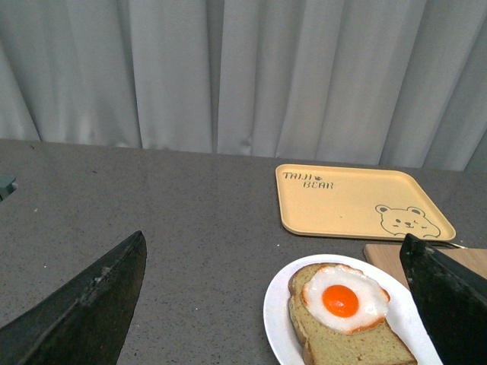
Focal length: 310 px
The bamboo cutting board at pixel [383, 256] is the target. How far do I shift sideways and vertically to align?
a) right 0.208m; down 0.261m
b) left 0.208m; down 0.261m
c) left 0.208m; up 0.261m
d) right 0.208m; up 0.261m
a
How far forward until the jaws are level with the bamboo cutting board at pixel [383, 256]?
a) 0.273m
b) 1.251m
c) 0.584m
a
